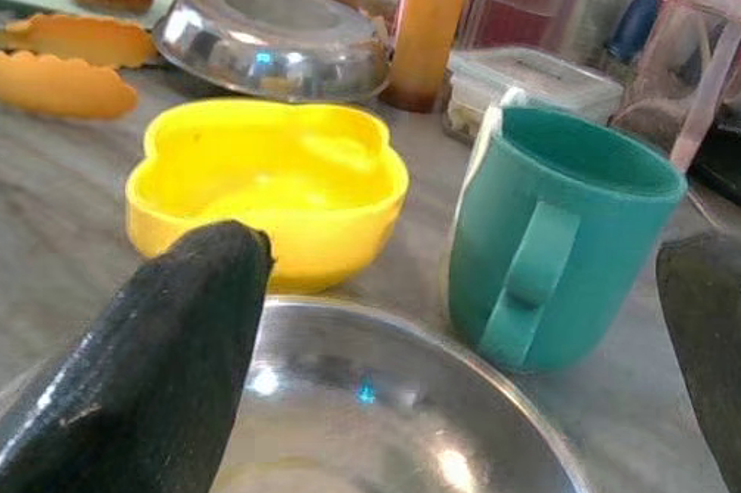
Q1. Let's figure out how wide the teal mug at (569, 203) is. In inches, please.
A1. 2.9 in

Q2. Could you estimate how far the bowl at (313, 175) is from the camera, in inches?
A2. 11.5 in

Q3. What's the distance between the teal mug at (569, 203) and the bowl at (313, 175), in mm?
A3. 136 mm

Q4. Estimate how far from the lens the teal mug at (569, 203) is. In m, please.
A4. 0.203 m

